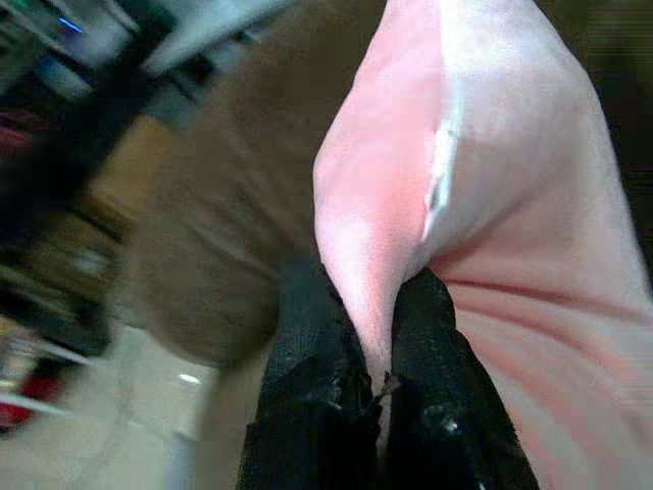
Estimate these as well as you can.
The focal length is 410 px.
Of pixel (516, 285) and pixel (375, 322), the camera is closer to pixel (375, 322).
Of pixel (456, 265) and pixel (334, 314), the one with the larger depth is pixel (456, 265).
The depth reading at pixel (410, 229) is 7 centimeters.
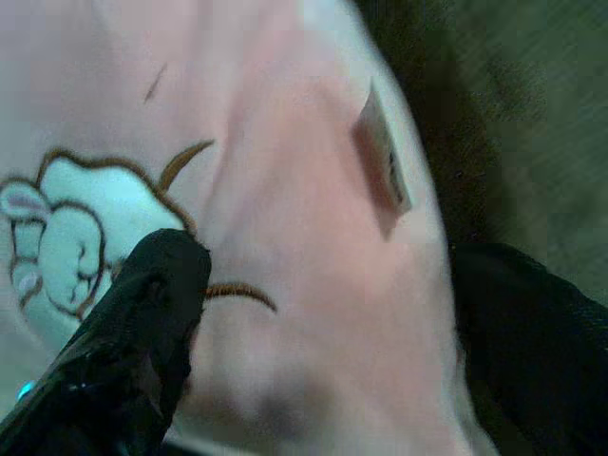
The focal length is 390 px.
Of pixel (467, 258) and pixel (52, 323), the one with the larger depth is pixel (52, 323).
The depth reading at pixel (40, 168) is 11 centimeters.
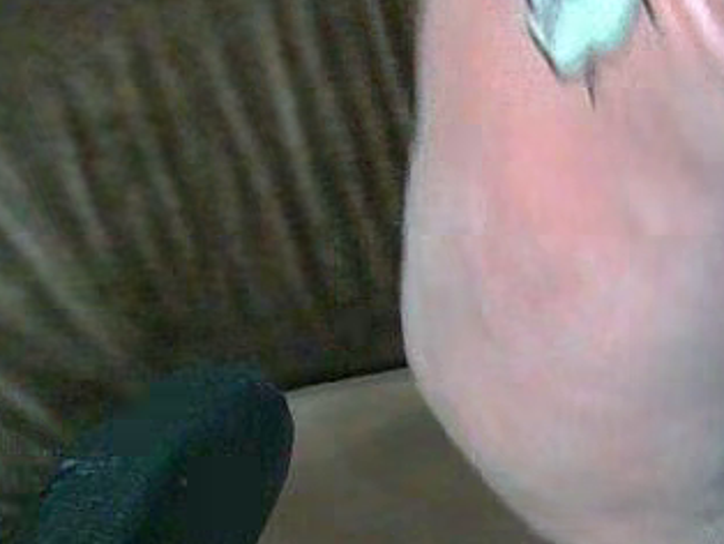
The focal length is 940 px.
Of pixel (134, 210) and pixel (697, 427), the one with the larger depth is pixel (134, 210).
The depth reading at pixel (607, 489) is 46 centimeters.
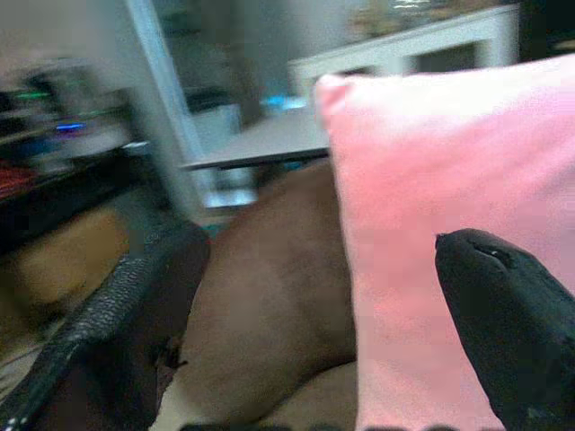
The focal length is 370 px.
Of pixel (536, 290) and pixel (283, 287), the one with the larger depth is pixel (283, 287).
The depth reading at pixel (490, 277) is 8 centimeters.
